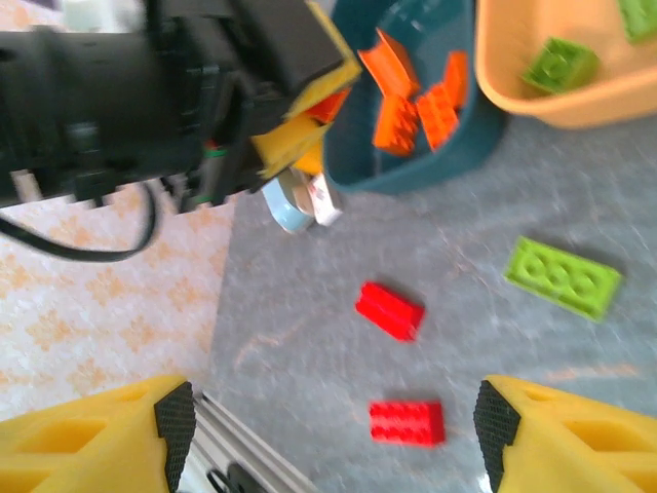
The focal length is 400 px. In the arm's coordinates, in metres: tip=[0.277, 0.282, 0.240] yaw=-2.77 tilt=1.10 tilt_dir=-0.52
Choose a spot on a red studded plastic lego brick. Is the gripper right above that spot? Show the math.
Red studded plastic lego brick: pixel (402, 423)
Spot straight below the gripper: (637, 381)
Gap right in the image ≈ -0.160 m
Gap up in the image ≈ -0.034 m
Image right, in the arm's axes = (cos(yaw), sin(yaw)) = (cos(-2.77), sin(-2.77)) = (-0.932, -0.363)
Image up, in the arm's axes = (-sin(yaw), cos(yaw)) = (0.363, -0.932)
Move = gap right · image right + gap up · image up = -0.160 · (-0.932, -0.363) + (-0.034) · (0.363, -0.932) = (0.137, 0.090) m
Target = tip + move = (0.277, 0.282) + (0.137, 0.090) = (0.414, 0.372) m
Distance to move = √(0.137² + 0.090²) = 0.164 m
Lined up (within 0.02 m)? 0.164 ≥ 0.02, so no
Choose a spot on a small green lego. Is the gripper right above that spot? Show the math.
Small green lego: pixel (576, 282)
Spot straight below the gripper: (637, 381)
Gap right in the image ≈ -0.017 m
Gap up in the image ≈ 0.057 m
Image right, in the arm's axes = (cos(yaw), sin(yaw)) = (cos(-2.77), sin(-2.77)) = (-0.932, -0.363)
Image up, in the arm's axes = (-sin(yaw), cos(yaw)) = (0.363, -0.932)
Move = gap right · image right + gap up · image up = -0.017 · (-0.932, -0.363) + 0.057 · (0.363, -0.932) = (0.037, -0.047) m
Target = tip + move = (0.277, 0.282) + (0.037, -0.047) = (0.314, 0.235) m
Distance to move = √(0.037² + (-0.047)²) = 0.060 m
Lined up (within 0.02 m)? 0.060 ≥ 0.02, so no
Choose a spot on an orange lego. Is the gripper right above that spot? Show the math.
Orange lego: pixel (388, 64)
Spot straight below the gripper: (637, 381)
Gap right in the image ≈ -0.138 m
Gap up in the image ≈ 0.295 m
Image right, in the arm's axes = (cos(yaw), sin(yaw)) = (cos(-2.77), sin(-2.77)) = (-0.932, -0.363)
Image up, in the arm's axes = (-sin(yaw), cos(yaw)) = (0.363, -0.932)
Move = gap right · image right + gap up · image up = -0.138 · (-0.932, -0.363) + 0.295 · (0.363, -0.932) = (0.236, -0.225) m
Target = tip + move = (0.277, 0.282) + (0.236, -0.225) = (0.513, 0.057) m
Distance to move = √(0.236² + (-0.225)²) = 0.326 m
Lined up (within 0.02 m)? 0.326 ≥ 0.02, so no
